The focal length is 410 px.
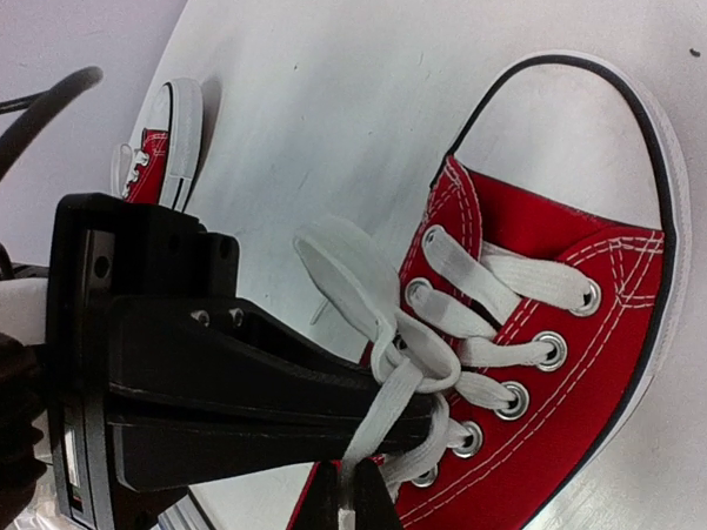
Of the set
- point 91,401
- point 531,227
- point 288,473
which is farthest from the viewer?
point 288,473

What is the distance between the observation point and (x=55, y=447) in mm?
84

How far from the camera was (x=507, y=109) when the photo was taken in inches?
4.10

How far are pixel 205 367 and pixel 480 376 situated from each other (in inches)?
2.67

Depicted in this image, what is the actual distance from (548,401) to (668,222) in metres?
0.055

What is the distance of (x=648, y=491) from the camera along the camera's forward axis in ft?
0.319

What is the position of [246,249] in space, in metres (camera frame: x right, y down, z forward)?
(-0.069, -0.010, 0.255)

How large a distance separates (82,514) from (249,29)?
1.150 feet

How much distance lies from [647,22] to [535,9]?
51 millimetres

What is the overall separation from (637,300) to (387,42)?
0.179 m

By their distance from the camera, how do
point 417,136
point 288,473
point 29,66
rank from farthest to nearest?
point 29,66 > point 288,473 > point 417,136

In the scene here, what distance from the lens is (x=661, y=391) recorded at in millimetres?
102

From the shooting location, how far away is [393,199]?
183mm

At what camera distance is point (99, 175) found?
0.485 meters

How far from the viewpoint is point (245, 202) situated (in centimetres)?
26.2

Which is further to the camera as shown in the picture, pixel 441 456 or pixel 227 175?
pixel 227 175

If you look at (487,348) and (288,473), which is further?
(288,473)

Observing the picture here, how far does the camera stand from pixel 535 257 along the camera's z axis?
10.1 cm

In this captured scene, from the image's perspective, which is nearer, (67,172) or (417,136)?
(417,136)

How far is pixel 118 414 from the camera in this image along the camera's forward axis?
8.1 cm

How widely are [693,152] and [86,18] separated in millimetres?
604

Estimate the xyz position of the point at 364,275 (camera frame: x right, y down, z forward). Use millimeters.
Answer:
(3, 3, 117)

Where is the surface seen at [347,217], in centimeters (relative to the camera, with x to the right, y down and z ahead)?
(-0.3, -2.3, 20.0)
